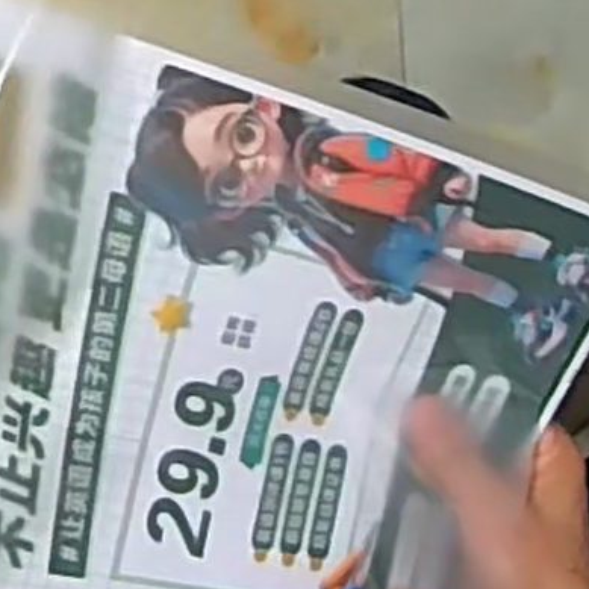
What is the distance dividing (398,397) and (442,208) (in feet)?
0.263

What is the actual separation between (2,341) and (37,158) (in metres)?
0.065

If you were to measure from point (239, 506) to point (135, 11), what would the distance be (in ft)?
2.097

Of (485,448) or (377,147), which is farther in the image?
(485,448)

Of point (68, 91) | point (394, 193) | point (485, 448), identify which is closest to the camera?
point (68, 91)

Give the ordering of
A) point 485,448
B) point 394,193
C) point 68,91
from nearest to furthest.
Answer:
1. point 68,91
2. point 394,193
3. point 485,448

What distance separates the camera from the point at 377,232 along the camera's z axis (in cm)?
43.8

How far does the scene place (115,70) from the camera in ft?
1.297

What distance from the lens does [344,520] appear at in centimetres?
46.2

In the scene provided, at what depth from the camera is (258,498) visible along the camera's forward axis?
0.453 meters

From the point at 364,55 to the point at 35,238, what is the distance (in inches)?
24.93

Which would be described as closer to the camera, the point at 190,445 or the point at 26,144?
the point at 26,144

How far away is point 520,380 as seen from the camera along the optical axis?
1.539 ft

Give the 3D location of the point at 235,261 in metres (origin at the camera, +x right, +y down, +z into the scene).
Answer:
(-0.022, -0.012, 0.431)

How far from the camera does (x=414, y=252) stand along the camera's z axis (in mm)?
443

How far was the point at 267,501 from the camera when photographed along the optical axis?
0.454m

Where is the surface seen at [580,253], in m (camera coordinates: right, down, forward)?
(0.110, -0.015, 0.443)

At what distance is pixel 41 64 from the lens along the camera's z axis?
1.266ft

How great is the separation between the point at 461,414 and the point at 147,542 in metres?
0.138

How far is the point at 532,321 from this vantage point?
1.499 feet

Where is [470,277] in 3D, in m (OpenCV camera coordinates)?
(0.068, -0.006, 0.451)

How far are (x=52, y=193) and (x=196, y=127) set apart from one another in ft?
0.178
